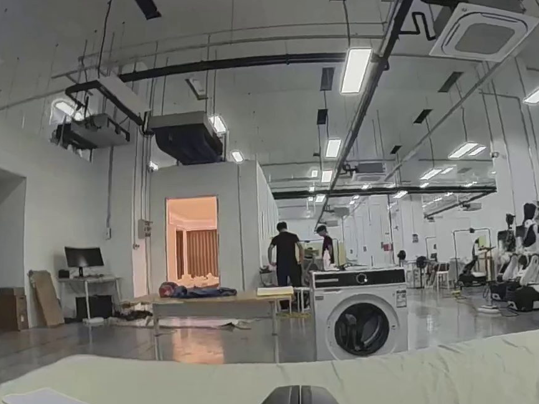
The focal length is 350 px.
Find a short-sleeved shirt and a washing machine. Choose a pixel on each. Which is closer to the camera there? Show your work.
Short-sleeved shirt: pixel (286, 241), depth ≈ 629.5 cm
Washing machine: pixel (361, 307), depth ≈ 216.9 cm
Compare the depths: 216.9 < 629.5
Closer: washing machine
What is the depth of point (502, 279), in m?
5.416
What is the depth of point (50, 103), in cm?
681.8
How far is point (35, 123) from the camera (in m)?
6.778
